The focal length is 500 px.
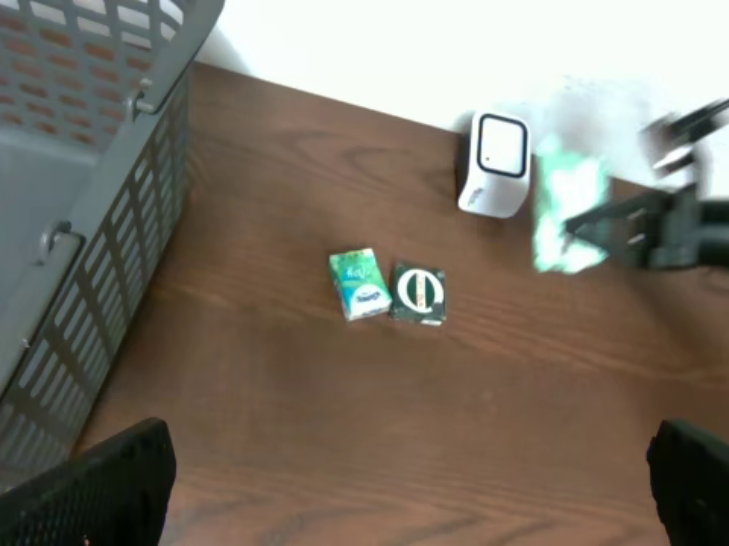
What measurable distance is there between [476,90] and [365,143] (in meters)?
0.174

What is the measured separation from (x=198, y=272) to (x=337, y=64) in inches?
13.53

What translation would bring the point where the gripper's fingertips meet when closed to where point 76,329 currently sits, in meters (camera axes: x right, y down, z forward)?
(-0.194, 0.003, 0.241)

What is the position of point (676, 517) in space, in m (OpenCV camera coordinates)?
(0.053, 0.042, 0.079)

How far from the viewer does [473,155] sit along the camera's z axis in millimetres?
635

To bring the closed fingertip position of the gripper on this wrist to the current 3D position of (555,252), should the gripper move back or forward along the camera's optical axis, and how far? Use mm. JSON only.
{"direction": "forward", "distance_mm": 340}

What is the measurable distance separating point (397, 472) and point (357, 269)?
0.221 m

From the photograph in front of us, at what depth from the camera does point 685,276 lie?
71.5cm

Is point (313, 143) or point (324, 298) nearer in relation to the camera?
point (324, 298)

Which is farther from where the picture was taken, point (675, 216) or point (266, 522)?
point (266, 522)

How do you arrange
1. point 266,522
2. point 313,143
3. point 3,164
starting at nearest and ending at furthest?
point 266,522
point 3,164
point 313,143

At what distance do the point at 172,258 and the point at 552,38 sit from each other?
1.738ft

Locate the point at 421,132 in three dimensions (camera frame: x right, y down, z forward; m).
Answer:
(0.086, -0.211, 0.735)

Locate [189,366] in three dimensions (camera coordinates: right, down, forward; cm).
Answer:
(-17.3, 9.3, 50.6)

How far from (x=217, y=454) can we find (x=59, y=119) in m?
0.396

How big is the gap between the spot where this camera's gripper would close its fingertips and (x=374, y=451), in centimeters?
43.4

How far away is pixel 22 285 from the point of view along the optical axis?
25.8 centimetres

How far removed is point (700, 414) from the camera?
0.603 m

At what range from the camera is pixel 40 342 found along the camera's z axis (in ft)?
0.929

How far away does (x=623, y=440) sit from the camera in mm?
563

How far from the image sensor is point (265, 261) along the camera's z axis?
0.579 meters

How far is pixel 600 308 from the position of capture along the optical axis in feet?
2.135

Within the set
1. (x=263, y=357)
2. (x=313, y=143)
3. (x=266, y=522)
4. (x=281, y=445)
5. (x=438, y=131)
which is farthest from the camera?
(x=438, y=131)

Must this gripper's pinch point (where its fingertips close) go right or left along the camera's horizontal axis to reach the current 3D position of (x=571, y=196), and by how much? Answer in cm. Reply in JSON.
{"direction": "right", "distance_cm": 18.2}

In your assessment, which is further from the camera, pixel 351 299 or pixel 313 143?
pixel 313 143

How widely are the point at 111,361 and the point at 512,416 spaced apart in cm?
41.3

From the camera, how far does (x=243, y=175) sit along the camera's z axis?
0.630 m
